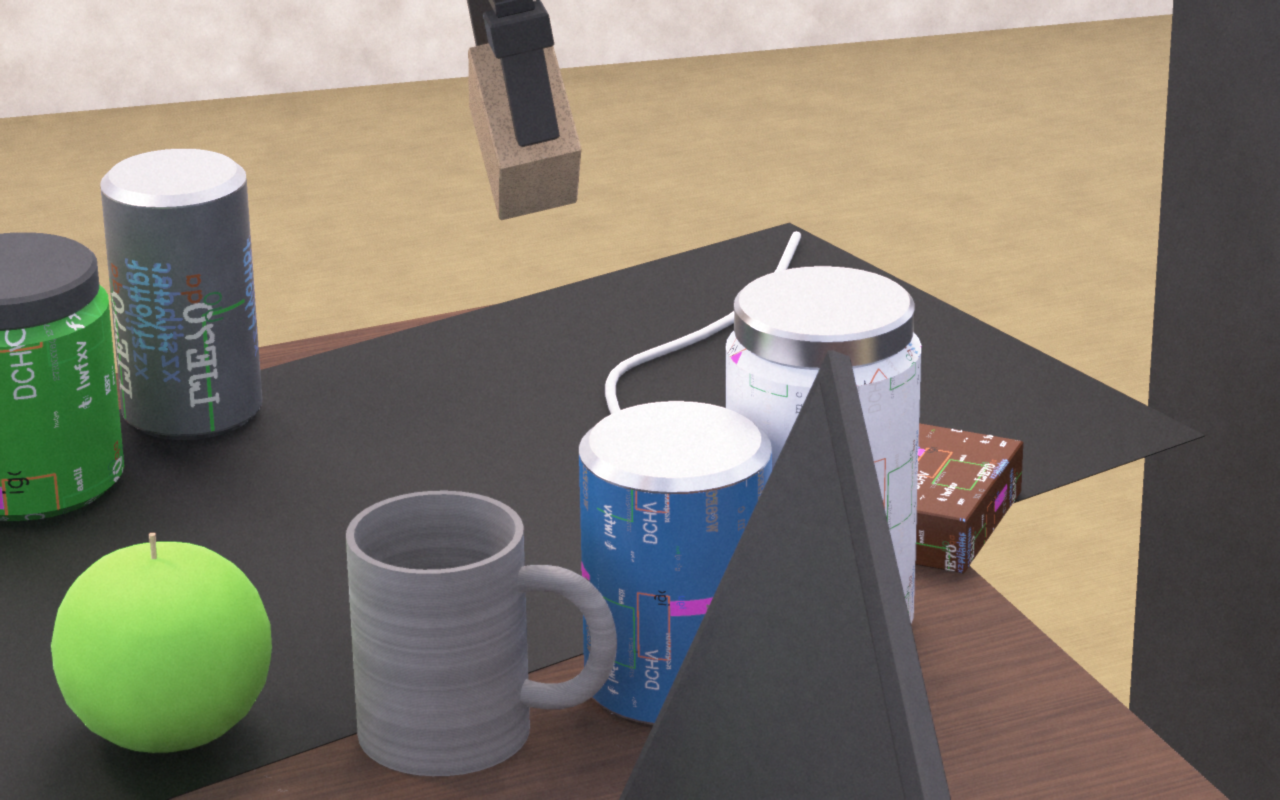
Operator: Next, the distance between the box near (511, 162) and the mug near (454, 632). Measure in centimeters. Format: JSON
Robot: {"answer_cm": 19}
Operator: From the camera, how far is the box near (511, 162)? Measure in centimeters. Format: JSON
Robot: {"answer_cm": 123}
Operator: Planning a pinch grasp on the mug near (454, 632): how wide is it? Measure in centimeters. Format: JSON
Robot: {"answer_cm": 10}
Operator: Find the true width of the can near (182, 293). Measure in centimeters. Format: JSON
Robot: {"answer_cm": 6}
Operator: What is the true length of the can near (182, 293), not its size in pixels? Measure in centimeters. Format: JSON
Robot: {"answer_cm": 13}
